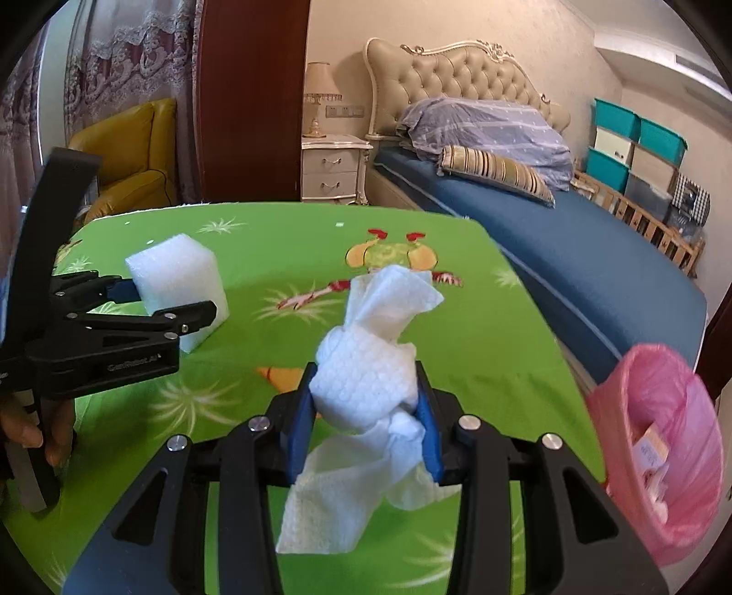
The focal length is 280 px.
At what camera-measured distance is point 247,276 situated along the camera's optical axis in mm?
259

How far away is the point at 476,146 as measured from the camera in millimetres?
1320

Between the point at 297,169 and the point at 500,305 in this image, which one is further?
the point at 297,169

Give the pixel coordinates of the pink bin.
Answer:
(659, 440)

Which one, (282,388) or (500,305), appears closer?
(282,388)

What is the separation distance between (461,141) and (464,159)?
37.0cm

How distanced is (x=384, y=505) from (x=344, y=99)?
6.513 ft

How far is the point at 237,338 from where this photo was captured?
0.198 meters

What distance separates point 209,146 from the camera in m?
0.553

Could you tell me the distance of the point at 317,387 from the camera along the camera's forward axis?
9.9cm

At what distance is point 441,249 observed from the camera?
32.8 centimetres

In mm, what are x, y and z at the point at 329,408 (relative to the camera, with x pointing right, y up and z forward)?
(-13, -39, 98)

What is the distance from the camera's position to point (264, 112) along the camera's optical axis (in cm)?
54.4

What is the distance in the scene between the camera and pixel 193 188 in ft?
4.649

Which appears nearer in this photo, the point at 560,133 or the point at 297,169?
the point at 297,169

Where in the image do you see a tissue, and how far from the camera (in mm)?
[366,375], 98 mm

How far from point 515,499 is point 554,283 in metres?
0.697

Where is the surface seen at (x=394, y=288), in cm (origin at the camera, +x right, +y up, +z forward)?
(1.2, 0.5, 11.2)

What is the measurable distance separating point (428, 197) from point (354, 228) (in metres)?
0.969
